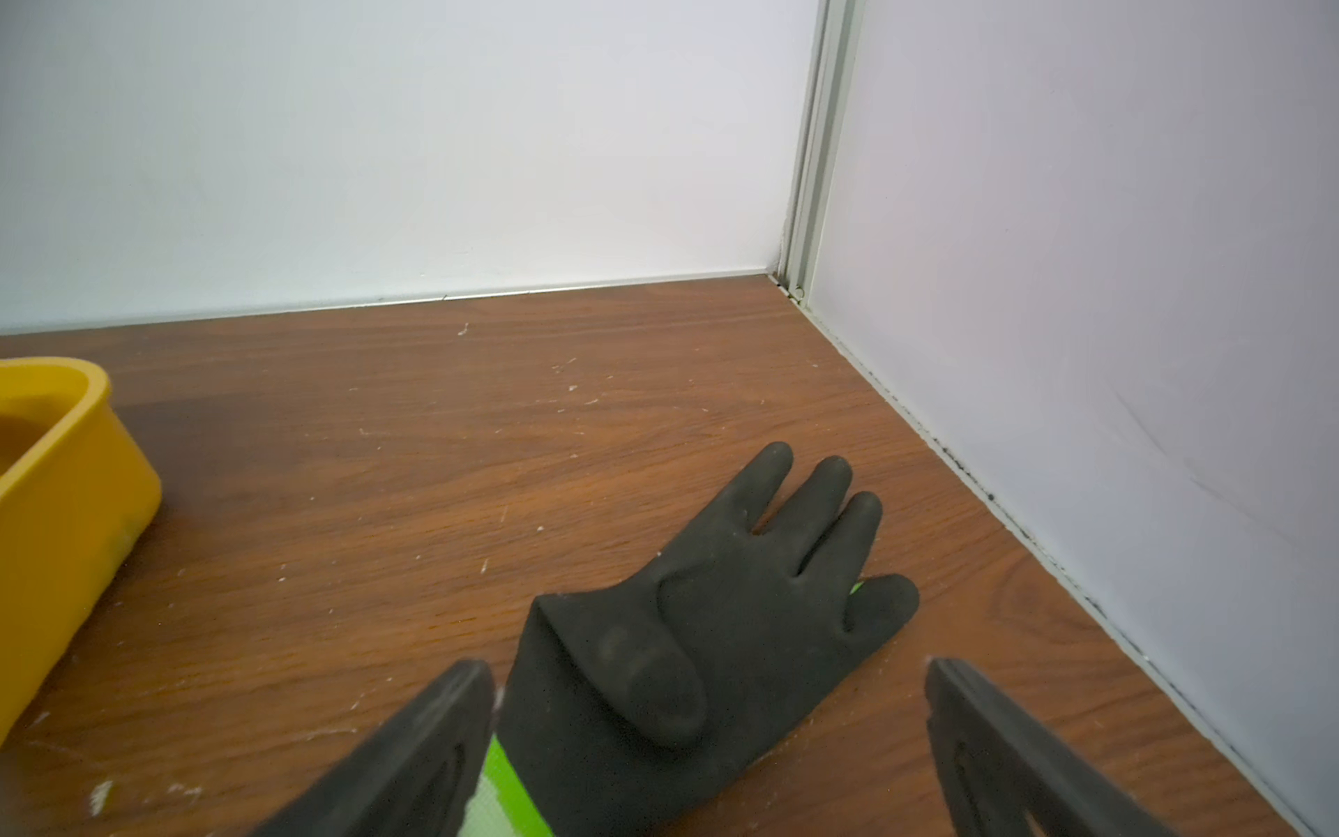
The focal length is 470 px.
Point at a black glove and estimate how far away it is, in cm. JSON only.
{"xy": [671, 669], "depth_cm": 17.1}
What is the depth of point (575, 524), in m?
0.254
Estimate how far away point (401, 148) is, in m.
0.394
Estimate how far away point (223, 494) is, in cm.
25.6
